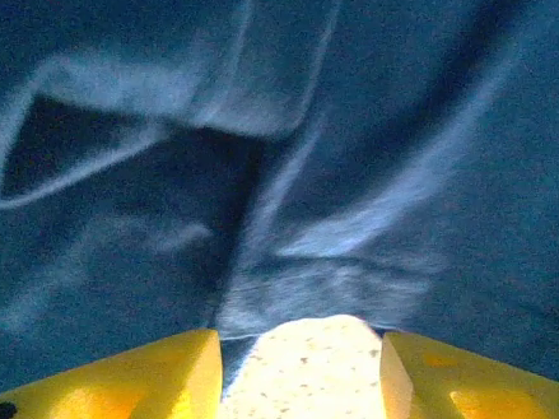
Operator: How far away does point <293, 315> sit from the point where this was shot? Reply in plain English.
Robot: From where the picture was taken, point <293, 315> is about 0.158 meters away.
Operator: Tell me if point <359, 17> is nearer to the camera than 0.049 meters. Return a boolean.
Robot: False
